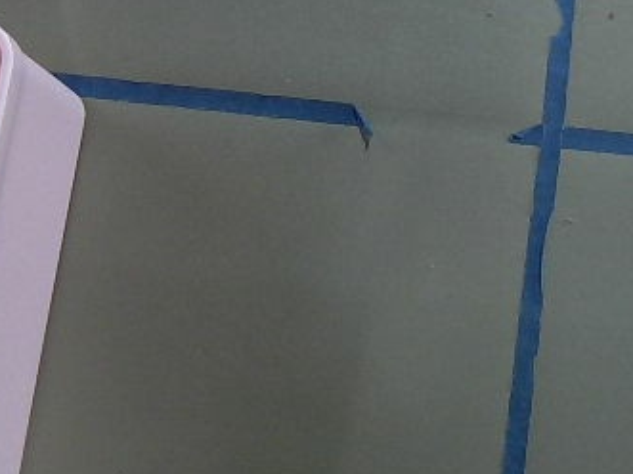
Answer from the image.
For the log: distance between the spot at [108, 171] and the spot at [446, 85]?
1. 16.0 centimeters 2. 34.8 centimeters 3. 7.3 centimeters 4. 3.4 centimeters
1

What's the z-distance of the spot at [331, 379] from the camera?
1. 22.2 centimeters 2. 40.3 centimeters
2

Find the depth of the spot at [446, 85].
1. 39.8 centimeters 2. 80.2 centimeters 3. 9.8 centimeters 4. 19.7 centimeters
1

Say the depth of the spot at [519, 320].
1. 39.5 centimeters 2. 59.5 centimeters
1

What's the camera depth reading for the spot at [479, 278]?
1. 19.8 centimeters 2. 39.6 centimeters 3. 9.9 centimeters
2

